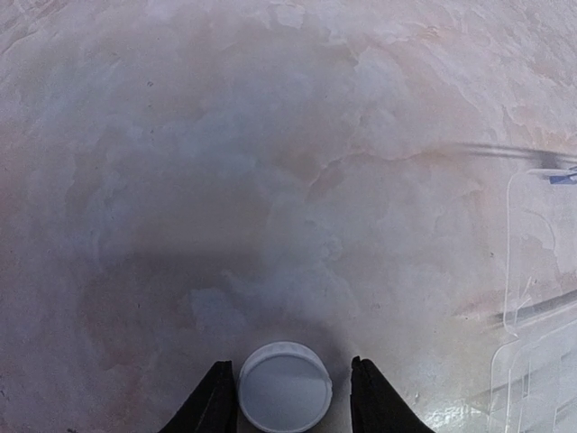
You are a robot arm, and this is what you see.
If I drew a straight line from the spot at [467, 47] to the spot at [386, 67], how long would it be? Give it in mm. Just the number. 60
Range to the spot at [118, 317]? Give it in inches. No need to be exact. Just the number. 4
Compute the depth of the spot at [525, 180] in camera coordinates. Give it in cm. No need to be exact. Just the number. 12
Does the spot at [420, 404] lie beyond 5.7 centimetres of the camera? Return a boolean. True
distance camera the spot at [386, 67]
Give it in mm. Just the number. 128
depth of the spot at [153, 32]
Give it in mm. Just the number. 122
